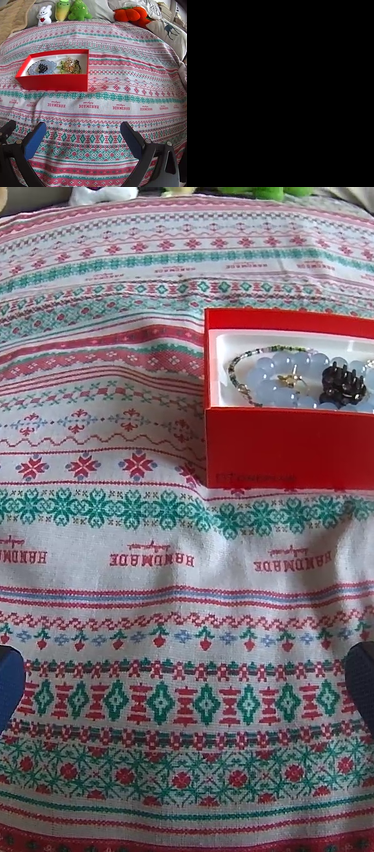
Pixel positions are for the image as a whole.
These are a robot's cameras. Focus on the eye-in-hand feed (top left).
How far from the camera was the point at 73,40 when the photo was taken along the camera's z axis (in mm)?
307

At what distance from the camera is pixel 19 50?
0.26m

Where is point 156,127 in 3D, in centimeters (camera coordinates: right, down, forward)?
(16.0, 8.0, 16.9)

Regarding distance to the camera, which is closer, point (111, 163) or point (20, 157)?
point (20, 157)

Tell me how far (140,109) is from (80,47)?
26.3cm

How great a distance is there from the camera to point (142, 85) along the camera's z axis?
22.4 centimetres

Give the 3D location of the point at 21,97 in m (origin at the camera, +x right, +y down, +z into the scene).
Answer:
(-0.193, 0.008, 0.179)

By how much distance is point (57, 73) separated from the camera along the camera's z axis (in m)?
0.18

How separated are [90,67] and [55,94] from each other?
0.13 metres

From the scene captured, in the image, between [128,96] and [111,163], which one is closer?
[111,163]

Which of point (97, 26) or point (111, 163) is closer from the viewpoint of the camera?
point (111, 163)

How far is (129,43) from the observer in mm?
334

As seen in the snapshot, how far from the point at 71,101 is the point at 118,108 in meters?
0.10

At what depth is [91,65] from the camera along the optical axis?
256 millimetres

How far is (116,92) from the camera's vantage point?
0.20 meters

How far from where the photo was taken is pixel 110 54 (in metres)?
0.27

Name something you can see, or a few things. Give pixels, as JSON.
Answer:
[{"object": "plush toys", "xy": [65, 11]}, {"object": "orange cushion", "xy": [128, 13]}, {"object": "deer pillow", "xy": [170, 33]}]

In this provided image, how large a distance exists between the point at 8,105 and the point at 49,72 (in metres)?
0.16
